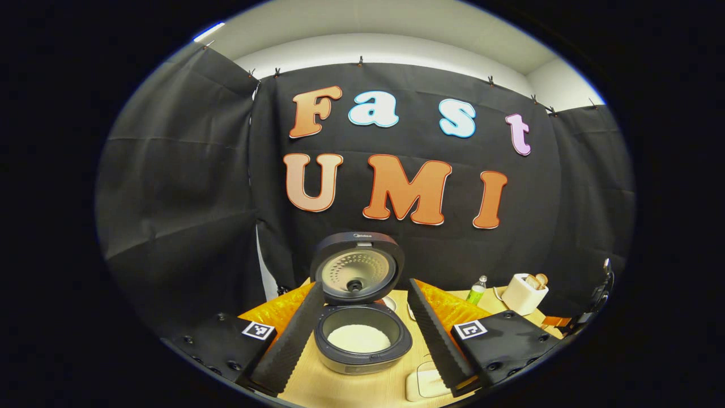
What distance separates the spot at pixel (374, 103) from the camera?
735 millimetres.
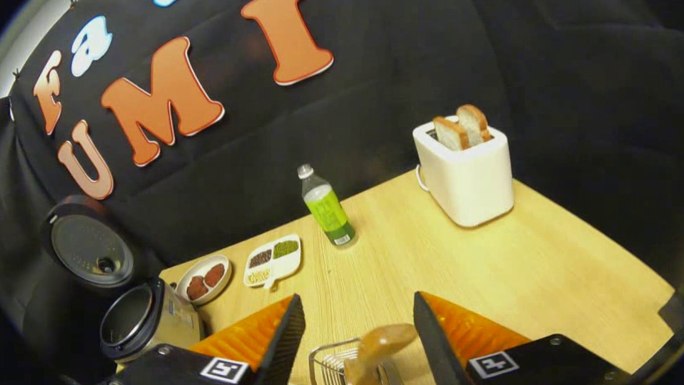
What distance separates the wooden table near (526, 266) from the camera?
301 millimetres.
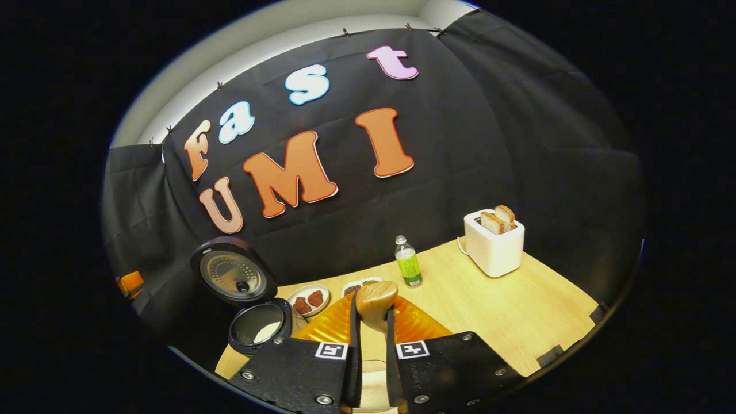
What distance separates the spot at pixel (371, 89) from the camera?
599 millimetres.
